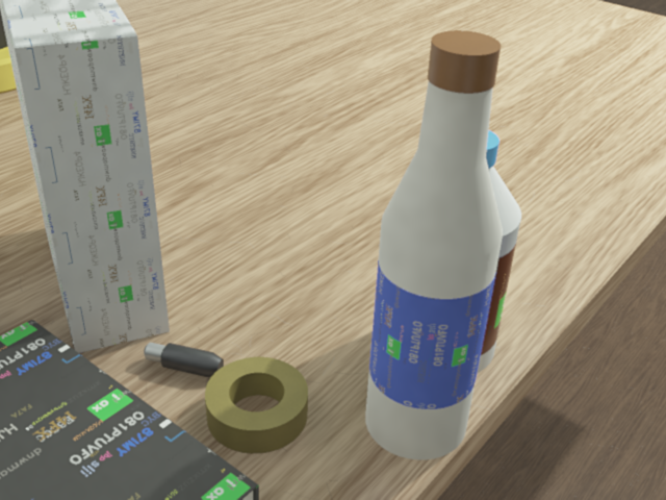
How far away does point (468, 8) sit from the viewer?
1.120 metres

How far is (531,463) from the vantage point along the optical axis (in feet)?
4.604

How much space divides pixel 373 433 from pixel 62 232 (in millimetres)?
212

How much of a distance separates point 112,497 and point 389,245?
0.180 m

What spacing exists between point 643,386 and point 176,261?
1.253 m

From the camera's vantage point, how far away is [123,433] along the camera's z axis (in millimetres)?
417

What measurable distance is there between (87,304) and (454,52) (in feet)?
0.928

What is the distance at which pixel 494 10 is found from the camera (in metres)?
1.117

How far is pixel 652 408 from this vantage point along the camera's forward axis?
4.995 feet

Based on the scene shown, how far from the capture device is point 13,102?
81.0 cm

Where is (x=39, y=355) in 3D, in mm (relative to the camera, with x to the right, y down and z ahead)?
(-170, 61, 463)

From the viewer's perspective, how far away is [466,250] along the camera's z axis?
0.367 meters

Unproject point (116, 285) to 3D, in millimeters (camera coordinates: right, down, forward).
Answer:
(-133, 22, 492)

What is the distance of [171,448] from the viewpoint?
0.410 meters

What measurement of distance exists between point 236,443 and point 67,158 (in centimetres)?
18.2

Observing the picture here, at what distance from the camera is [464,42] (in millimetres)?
339

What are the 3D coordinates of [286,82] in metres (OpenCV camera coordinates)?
(-0.051, -0.185, 0.878)
